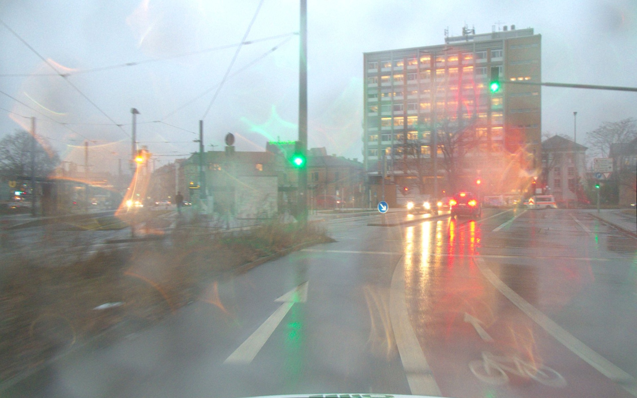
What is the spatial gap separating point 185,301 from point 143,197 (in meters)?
17.1

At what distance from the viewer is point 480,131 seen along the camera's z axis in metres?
66.0

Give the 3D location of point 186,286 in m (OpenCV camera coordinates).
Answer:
(-2.07, 1.31, 8.10)

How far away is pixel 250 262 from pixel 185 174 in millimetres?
13727

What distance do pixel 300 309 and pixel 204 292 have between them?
1.81 m

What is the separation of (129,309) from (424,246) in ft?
75.5

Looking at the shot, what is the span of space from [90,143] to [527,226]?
177 ft

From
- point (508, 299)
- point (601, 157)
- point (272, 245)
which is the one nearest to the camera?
point (508, 299)

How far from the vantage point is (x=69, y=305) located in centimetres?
568

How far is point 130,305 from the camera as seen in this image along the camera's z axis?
6.28 meters

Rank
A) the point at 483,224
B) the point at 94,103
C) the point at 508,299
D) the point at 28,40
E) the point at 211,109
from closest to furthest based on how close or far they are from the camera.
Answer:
the point at 28,40 → the point at 508,299 → the point at 94,103 → the point at 211,109 → the point at 483,224

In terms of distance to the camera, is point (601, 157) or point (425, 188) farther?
point (601, 157)

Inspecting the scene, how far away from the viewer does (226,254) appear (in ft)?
35.3

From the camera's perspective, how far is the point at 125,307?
244 inches

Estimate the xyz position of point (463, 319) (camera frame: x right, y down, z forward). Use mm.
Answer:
(1842, 1556, 7065)

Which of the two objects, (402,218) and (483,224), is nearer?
(402,218)

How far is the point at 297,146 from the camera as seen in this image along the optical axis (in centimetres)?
1815

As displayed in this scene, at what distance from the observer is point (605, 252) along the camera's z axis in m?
53.8

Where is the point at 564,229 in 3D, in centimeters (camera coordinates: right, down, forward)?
(2483, 328, 5531)

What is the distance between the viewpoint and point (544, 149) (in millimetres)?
55899

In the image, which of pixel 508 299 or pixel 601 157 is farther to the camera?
pixel 601 157

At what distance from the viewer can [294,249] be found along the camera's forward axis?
14747mm

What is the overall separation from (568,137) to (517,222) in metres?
12.9
